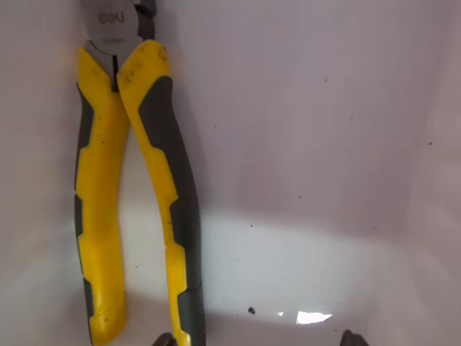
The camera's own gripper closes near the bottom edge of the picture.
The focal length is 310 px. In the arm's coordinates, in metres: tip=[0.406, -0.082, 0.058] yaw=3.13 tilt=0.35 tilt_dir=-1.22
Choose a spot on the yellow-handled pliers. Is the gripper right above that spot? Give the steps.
Yellow-handled pliers: pixel (126, 95)
Where the gripper would land: (281, 278)
Gap right in the picture ≈ -0.053 m
Gap up in the picture ≈ 0.072 m
Picture right, in the arm's axes = (cos(yaw), sin(yaw)) = (cos(3.13), sin(3.13)) = (-1.000, 0.012)
Picture up, in the arm's axes = (-sin(yaw), cos(yaw)) = (-0.012, -1.000)
Move = gap right · picture right + gap up · picture up = -0.053 · (-1.000, 0.012) + 0.072 · (-0.012, -1.000) = (0.052, -0.073) m
Goal = tip + move = (0.406, -0.082) + (0.052, -0.073) = (0.458, -0.155) m
Distance to move = √(0.052² + (-0.073)²) = 0.090 m
Lined up (within 0.02 m)? 0.090 ≥ 0.02, so no
